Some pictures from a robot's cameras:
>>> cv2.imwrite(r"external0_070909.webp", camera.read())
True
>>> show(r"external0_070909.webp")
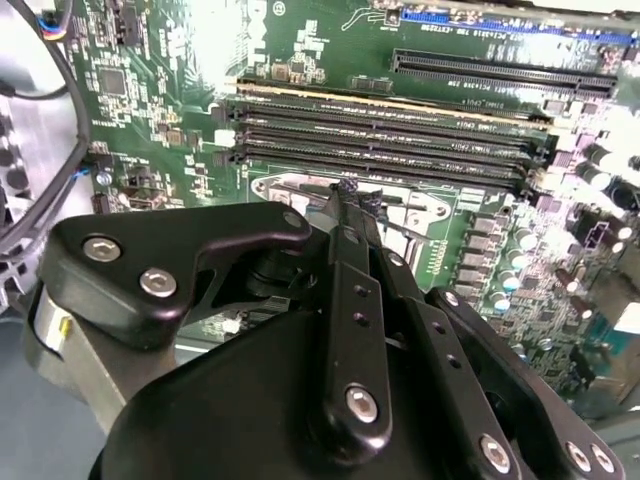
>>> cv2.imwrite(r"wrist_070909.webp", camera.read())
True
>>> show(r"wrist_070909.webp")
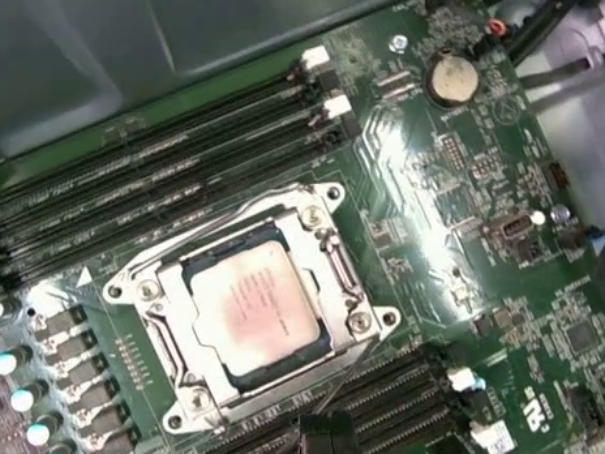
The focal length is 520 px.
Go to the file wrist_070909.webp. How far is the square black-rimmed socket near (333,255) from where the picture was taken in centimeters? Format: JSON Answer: {"result_cm": 20.5}
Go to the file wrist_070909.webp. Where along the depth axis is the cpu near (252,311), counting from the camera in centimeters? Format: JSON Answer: {"result_cm": 19.8}
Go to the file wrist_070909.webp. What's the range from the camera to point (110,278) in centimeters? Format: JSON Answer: {"result_cm": 20.0}
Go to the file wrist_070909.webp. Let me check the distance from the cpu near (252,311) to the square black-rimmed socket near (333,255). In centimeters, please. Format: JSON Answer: {"result_cm": 3.8}
